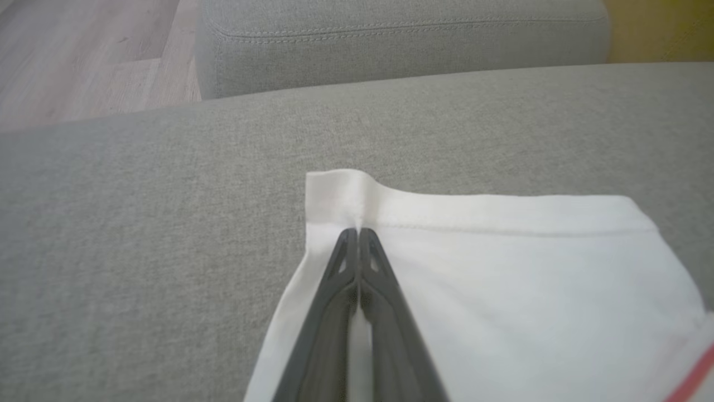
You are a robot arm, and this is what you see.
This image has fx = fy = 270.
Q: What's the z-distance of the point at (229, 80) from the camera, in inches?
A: Roughly 11.3 inches from the viewpoint.
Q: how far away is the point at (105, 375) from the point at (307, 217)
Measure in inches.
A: Straight line: 3.2 inches.
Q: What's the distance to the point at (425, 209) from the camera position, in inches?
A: 4.4 inches or so.
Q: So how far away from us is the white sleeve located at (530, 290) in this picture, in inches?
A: That's 3.7 inches.
